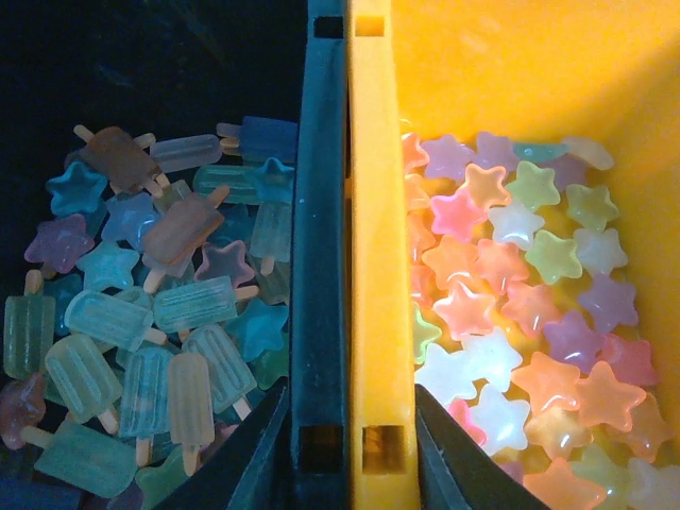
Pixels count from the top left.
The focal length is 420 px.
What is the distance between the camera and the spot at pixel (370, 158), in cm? Looks like 7.8 cm.
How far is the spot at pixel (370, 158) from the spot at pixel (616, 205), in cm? About 12.8 cm.
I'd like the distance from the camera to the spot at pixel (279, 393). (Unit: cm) Roughly 8.2 cm.
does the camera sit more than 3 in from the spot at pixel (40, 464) yes
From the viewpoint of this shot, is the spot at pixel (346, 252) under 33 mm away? no
